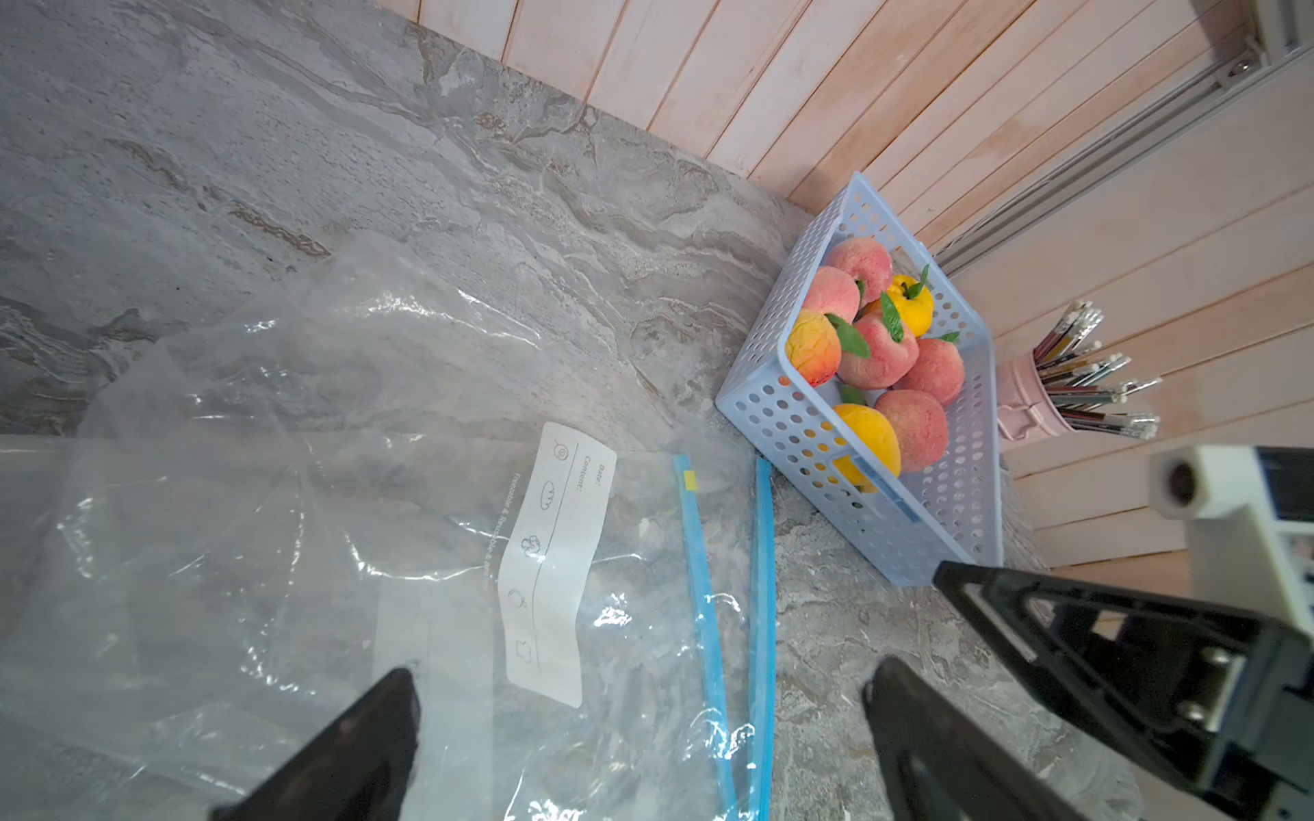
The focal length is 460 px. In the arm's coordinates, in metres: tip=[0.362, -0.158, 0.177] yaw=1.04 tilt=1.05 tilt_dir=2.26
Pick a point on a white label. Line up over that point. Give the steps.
White label: at (563, 508)
Going straight down, the gripper lands at: (469, 680)
Error right in the picture ~ 0.040 m
Error up in the picture ~ 0.085 m
Picture right, in the arm's axes = (cos(yaw), sin(yaw)) = (cos(1.04), sin(1.04)) = (0.506, 0.862)
Picture up, in the arm's axes = (-sin(yaw), cos(yaw)) = (-0.862, 0.506)
Move = error right * picture right + error up * picture up = 0.040 * (0.506, 0.862) + 0.085 * (-0.862, 0.506) = (-0.053, 0.077) m
New position = tip + move = (0.362, -0.158) + (-0.053, 0.077) = (0.309, -0.081) m
Length of the move = sqrt((-0.053)**2 + 0.077**2) = 0.093 m
Lined up before the move (within 0.02 m)? 0.093 >= 0.02, so no
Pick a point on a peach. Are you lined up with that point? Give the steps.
Peach: at (914, 414)
Going straight down, the gripper lands at: (469, 680)
Error right in the picture ~ 0.341 m
Error up in the picture ~ 0.197 m
Picture right, in the arm's axes = (cos(yaw), sin(yaw)) = (cos(1.04), sin(1.04)) = (0.506, 0.862)
Picture up, in the arm's axes = (-sin(yaw), cos(yaw)) = (-0.862, 0.506)
Move = error right * picture right + error up * picture up = 0.341 * (0.506, 0.862) + 0.197 * (-0.862, 0.506) = (0.003, 0.394) m
New position = tip + move = (0.362, -0.158) + (0.003, 0.394) = (0.365, 0.236) m
Length of the move = sqrt(0.003**2 + 0.394**2) = 0.394 m
Lined up (within 0.02 m)? 0.394 >= 0.02, so no
